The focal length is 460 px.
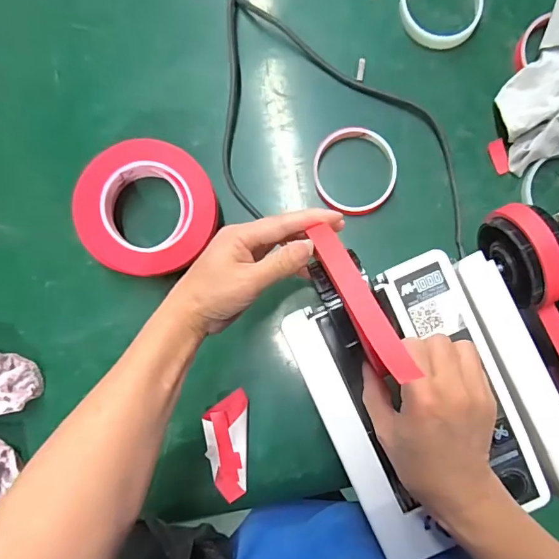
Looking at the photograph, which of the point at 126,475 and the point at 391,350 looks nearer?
the point at 391,350

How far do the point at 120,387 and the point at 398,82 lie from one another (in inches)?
15.49

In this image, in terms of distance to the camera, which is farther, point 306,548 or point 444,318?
point 306,548

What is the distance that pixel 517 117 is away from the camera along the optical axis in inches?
17.64

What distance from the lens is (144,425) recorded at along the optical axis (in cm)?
28.9

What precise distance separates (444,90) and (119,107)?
13.05 inches

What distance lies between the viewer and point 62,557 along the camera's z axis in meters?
0.24

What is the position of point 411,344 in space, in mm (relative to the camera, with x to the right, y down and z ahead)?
(86, 43, 282)

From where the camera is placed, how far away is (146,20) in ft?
1.69

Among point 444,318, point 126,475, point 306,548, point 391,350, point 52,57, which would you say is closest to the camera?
point 391,350

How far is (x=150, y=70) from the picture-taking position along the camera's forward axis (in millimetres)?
510

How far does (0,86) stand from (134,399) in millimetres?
394

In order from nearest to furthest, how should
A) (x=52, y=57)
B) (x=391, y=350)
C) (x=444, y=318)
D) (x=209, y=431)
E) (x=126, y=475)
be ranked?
(x=391, y=350) → (x=126, y=475) → (x=444, y=318) → (x=209, y=431) → (x=52, y=57)

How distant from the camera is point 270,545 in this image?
411 millimetres

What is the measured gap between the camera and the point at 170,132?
1.661 ft

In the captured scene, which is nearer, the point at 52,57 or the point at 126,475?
the point at 126,475

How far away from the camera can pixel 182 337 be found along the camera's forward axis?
0.31m

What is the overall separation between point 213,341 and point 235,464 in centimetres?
12.6

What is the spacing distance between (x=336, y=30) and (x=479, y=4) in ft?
0.49

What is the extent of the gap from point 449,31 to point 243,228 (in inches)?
13.37

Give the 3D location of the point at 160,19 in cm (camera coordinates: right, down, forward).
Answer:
(-11.2, -25.4, 51.3)

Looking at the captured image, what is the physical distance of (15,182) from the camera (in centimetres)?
51.6

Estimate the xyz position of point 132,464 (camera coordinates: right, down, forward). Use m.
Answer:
(-0.085, 0.112, 0.279)
